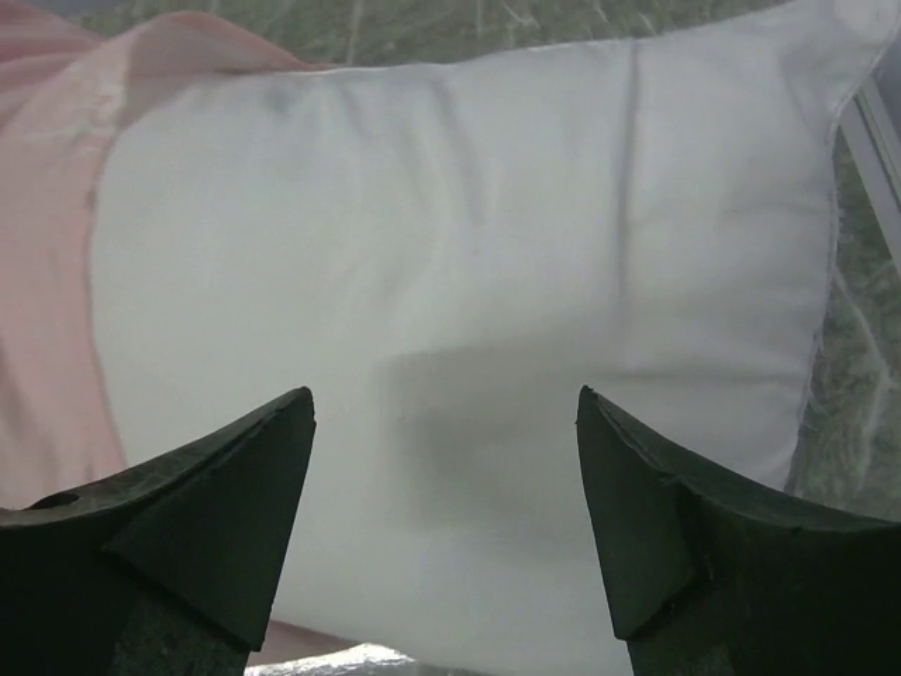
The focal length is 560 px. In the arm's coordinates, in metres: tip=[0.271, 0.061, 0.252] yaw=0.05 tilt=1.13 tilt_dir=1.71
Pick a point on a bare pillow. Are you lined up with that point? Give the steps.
Bare pillow: at (465, 211)
Where the gripper would land if lowered straight down: (472, 421)
Offset right in the picture ~ -0.002 m
Offset up in the picture ~ 0.078 m
Picture right, in the arm's axes = (cos(yaw), sin(yaw)) = (cos(0.05), sin(0.05)) = (0.999, 0.050)
Picture up, in the arm's axes = (-sin(yaw), cos(yaw)) = (-0.050, 0.999)
Move = offset right * picture right + offset up * picture up = -0.002 * (0.999, 0.050) + 0.078 * (-0.050, 0.999) = (-0.006, 0.078) m
New position = tip + move = (0.271, 0.061) + (-0.006, 0.078) = (0.265, 0.139) m
Length of the move = sqrt((-0.006)**2 + 0.078**2) = 0.078 m
Lined up (within 0.02 m)? 0.078 >= 0.02, so no
